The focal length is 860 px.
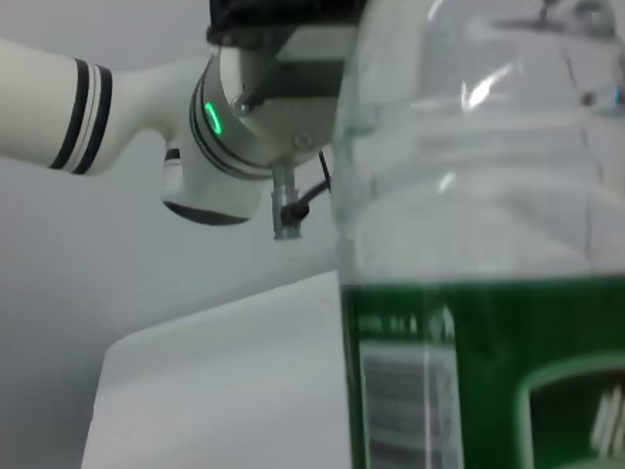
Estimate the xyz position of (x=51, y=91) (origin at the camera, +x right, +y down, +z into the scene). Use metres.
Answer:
(-0.122, -0.067, 0.399)

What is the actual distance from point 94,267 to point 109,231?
0.036 metres

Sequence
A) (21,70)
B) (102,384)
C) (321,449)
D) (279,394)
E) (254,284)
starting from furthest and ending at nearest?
(254,284) → (102,384) → (279,394) → (321,449) → (21,70)

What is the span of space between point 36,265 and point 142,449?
235 mm

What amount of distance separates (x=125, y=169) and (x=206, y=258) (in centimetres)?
11.0

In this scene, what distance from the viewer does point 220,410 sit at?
2.005ft

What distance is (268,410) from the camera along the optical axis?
23.36 inches

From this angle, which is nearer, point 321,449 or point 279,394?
point 321,449

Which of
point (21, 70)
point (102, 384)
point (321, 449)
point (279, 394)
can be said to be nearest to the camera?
point (21, 70)

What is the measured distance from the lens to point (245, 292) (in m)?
0.798

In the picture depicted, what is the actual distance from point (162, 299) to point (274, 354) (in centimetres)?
16.2

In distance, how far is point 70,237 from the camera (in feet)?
2.447

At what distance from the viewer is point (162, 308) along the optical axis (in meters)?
0.784

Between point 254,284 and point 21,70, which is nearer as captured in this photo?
point 21,70

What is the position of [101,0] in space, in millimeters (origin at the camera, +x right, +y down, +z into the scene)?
(-173, -191, 696)

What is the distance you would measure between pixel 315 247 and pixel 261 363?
17.5 centimetres

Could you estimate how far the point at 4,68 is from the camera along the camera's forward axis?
392 mm

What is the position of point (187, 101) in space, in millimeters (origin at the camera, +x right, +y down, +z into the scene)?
(-59, -64, 406)

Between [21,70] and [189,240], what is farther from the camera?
[189,240]

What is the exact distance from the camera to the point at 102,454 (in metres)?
0.597

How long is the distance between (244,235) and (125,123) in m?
0.379

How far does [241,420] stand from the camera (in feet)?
1.939

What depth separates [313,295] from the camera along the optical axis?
2.462 feet
